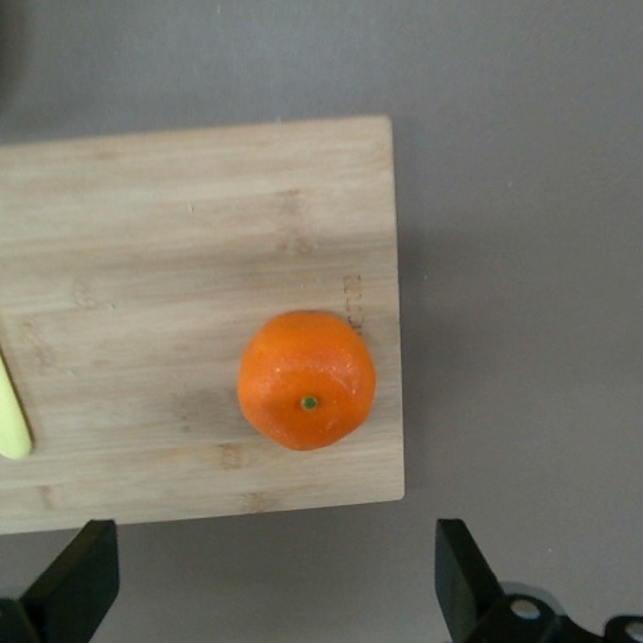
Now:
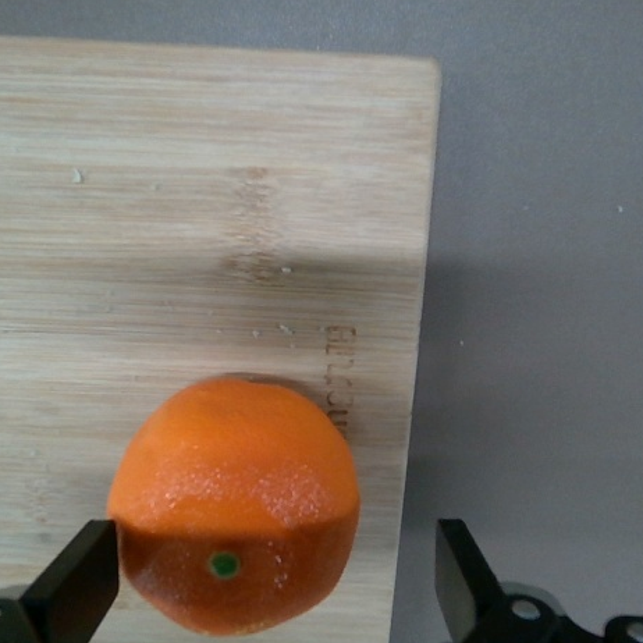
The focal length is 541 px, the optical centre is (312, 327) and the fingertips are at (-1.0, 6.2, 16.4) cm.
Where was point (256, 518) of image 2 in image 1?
[322, 377]
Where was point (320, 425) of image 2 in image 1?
[348, 331]
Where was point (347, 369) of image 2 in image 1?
[358, 300]
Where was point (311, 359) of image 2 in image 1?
[336, 297]
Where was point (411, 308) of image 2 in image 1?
[391, 259]
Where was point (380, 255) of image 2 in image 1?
[369, 231]
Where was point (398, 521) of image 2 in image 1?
[400, 390]
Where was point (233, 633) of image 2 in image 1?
[315, 446]
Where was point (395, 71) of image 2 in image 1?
[365, 125]
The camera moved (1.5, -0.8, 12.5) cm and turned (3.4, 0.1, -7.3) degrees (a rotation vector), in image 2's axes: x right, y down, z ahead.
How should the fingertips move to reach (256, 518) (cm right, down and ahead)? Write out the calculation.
In image 1: (322, 377)
Lens distortion: small
Without the rotation = (322, 377) rotated by (-3.4, -0.1, 7.3) degrees = (313, 410)
Disparity in y = 410 - 518 = -108 px
Pixels from centre = 410 - 327 = 83 px
Depth = (focal length * move down - pixels from centre * move ahead) / disparity = (541 * (-0.8) - 83 * 12.5) / (-108) = (-432.8 - 1037.5) / (-108) = -1470.3 / (-108) = 13.6 cm
Right of the camera = (x - centre x) * depth / focal length = (256 - 312) * 13.6 / 541 = -1.4 cm
Down from the camera = (y - centre y) * depth / focal length = (518 - 327) * 13.6 / 541 = 4.8 cm
From the fingertips = (right, down, depth) - fingertips = (-1.4, 4.8, 13.6) - (-1.0, 6.2, 16.4) = (-0.4, -1.4, -2.8) cm
If I closed now, would that point be between the fingertips? maybe
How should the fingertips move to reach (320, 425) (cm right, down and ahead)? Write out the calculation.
In image 1: (348, 331)
Lens distortion: small
Without the rotation = (348, 331) rotated by (-3.4, -0.1, 7.3) degrees = (344, 368)
Disparity in y = 368 - 425 = -57 px
Pixels from centre = 368 - 327 = 41 px
Depth = (focal length * move down - pixels from centre * move ahead) / disparity = (541 * (-0.8) - 41 * 12.5) / (-57) = (-432.8 - 512.5) / (-57) = -945.3 / (-57) = 16.6 cm
Right of the camera = (x - centre x) * depth / focal length = (320 - 312) * 16.6 / 541 = 0.2 cm
Down from the camera = (y - centre y) * depth / focal length = (425 - 327) * 16.6 / 541 = 3.0 cm
From the fingertips = (right, down, depth) - fingertips = (0.2, 3.0, 16.6) - (-1.0, 6.2, 16.4) = (1.2, -3.2, 0.2) cm
If I closed now, would that point be between the fingertips? no
